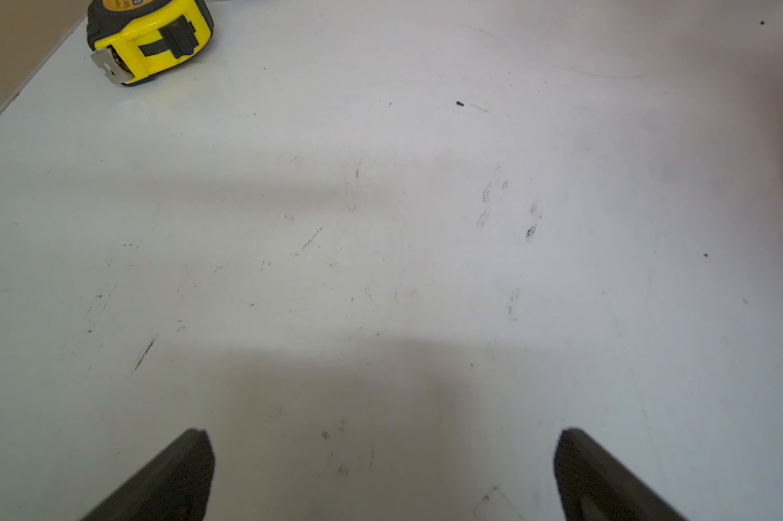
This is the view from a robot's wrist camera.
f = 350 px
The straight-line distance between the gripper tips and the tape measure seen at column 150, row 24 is 25.0 centimeters.
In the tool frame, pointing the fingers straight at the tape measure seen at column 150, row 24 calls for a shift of 13.9 centimeters left and 10.5 centimeters up.
